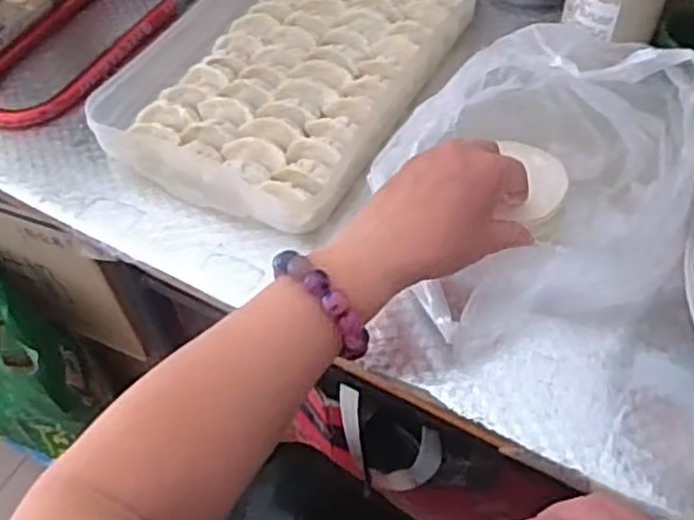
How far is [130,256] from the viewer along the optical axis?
536mm

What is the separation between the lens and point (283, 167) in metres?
0.54

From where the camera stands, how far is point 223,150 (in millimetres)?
560

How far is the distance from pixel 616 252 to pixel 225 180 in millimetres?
271

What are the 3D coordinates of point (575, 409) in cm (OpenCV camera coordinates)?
(13.7, 9.1, 45.5)

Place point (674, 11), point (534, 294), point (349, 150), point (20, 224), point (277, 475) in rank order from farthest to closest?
point (20, 224)
point (277, 475)
point (674, 11)
point (349, 150)
point (534, 294)

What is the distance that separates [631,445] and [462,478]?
437 mm

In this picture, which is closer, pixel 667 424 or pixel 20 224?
pixel 667 424

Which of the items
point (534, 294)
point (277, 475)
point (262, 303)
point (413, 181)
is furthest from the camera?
point (277, 475)

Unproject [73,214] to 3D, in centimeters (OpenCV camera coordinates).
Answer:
(-21.4, -3.6, 55.8)

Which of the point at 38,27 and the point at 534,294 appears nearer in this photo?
the point at 534,294

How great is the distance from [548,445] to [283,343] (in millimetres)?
178

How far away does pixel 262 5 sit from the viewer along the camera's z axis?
2.172 feet

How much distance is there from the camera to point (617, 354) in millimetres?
476

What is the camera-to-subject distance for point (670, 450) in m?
0.44

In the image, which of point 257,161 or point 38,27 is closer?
point 257,161

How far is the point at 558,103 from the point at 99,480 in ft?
1.27

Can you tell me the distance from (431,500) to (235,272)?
47.4 centimetres

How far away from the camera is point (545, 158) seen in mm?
527

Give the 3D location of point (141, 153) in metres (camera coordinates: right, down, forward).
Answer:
(-0.159, -0.083, 0.557)

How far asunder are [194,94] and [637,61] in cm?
32.9

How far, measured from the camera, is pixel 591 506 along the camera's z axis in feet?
1.21

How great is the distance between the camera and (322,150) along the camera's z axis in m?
0.55
